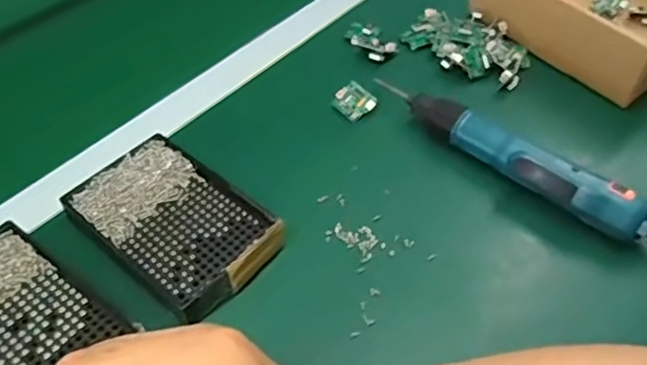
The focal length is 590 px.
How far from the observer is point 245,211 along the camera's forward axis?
43.3 centimetres

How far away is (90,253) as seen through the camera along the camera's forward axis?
418 mm

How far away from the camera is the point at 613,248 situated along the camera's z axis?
427 millimetres

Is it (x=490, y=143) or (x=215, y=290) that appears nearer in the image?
(x=215, y=290)

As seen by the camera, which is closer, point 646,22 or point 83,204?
point 83,204

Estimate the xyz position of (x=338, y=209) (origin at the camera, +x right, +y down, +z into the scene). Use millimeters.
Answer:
(12, 20, 452)

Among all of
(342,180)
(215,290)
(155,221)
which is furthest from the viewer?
(342,180)

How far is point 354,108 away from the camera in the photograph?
513 mm

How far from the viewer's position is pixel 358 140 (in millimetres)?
496

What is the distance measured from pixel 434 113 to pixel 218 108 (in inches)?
7.90

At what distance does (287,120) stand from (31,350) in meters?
0.263

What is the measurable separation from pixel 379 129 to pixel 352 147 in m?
0.029

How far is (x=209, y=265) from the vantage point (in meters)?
0.405

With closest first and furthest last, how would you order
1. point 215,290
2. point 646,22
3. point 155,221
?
point 215,290, point 155,221, point 646,22

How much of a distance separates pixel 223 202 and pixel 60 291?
0.119 metres

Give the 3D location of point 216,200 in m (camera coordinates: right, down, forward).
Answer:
(-0.078, 0.012, 0.440)

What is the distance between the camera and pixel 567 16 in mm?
510

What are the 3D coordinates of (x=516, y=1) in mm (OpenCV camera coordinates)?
(184, -172, 545)

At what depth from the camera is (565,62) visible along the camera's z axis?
541 mm

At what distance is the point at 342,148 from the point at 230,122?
4.41 inches

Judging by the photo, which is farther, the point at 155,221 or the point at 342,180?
the point at 342,180

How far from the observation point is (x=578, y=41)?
0.515 meters

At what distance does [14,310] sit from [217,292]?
4.98 inches
